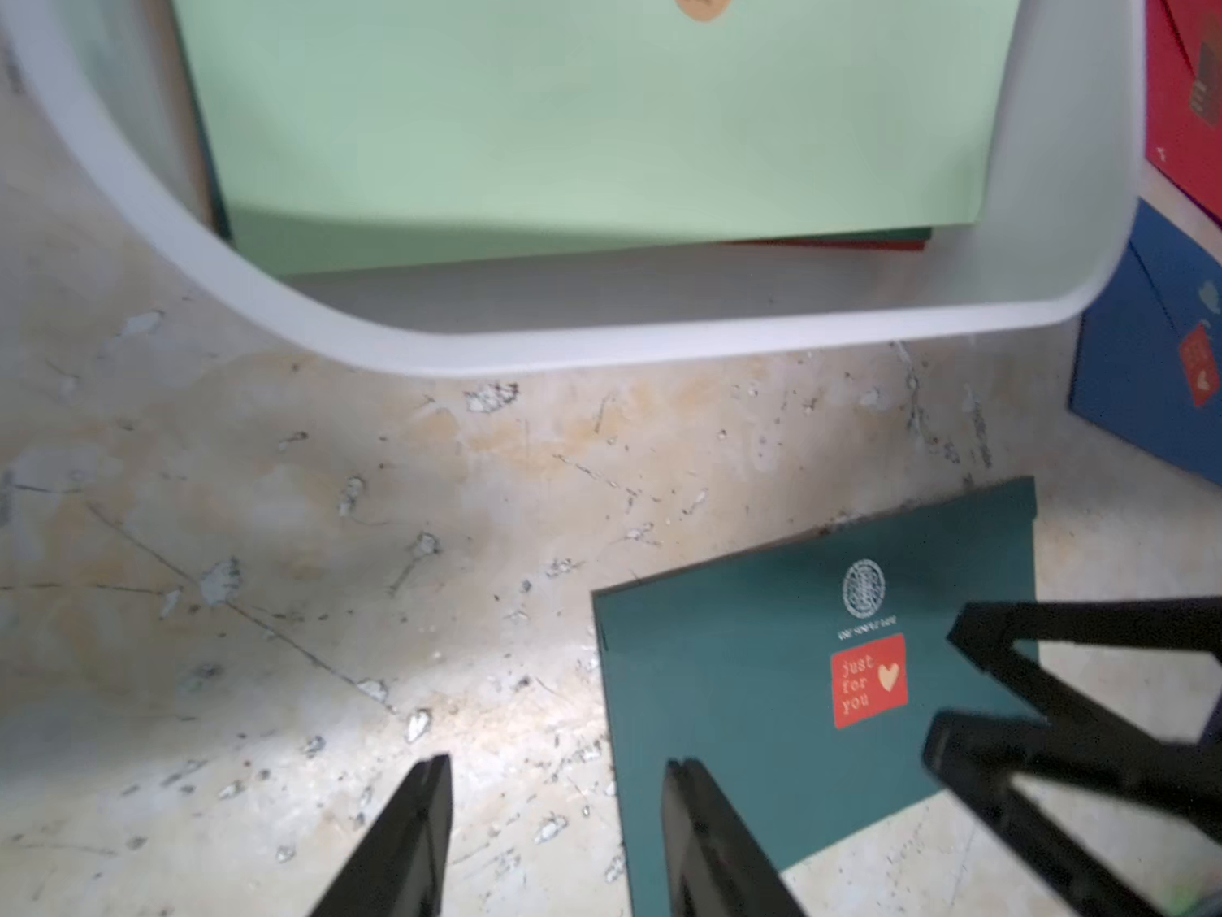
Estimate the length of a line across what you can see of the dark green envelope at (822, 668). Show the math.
True span ~ 11.1 cm
Edge pixels: (789, 543), (864, 826)
Span in pixels = sqrt((864 - 789)**2 + (826 - 543)**2) = 293 px
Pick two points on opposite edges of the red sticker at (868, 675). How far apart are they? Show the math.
True span ~ 2.7 cm
Edge pixels: (859, 647), (880, 712)
Span in pixels = sqrt((880 - 859)**2 + (712 - 647)**2) = 68 px
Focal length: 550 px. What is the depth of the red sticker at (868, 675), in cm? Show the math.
Distance from the camera = focal length * true span / span in pixels = 550 * 2.7 / 68 = 21.8 cm
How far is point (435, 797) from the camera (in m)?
0.094
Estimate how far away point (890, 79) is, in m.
0.153
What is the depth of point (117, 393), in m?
0.119
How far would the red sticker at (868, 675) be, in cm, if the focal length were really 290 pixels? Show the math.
Distance from the camera = focal length * true span / span in pixels = 290 * 2.7 / 68 = 11.5 cm
